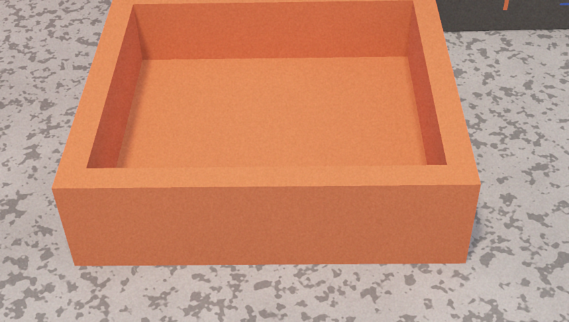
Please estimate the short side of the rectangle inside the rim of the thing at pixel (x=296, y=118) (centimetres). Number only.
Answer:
8.9
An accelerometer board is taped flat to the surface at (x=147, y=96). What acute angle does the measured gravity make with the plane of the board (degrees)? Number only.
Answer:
90
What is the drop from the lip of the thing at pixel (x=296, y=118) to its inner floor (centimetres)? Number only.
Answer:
2.5
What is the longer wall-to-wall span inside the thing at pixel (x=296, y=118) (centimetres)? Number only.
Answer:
10.2
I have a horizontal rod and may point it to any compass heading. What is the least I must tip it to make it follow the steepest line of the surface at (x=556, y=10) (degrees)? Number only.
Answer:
90
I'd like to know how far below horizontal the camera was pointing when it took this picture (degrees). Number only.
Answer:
42
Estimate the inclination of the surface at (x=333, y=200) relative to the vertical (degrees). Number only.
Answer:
0
